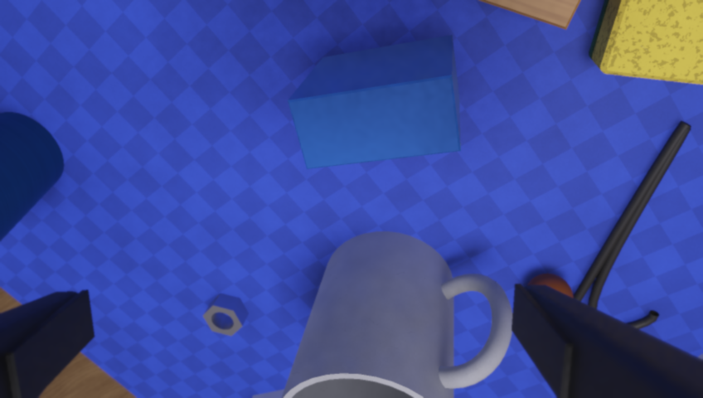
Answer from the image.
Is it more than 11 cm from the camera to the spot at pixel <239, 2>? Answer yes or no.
yes
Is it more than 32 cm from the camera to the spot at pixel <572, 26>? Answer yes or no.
no
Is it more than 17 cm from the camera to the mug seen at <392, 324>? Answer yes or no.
yes
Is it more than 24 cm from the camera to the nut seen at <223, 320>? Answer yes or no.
yes
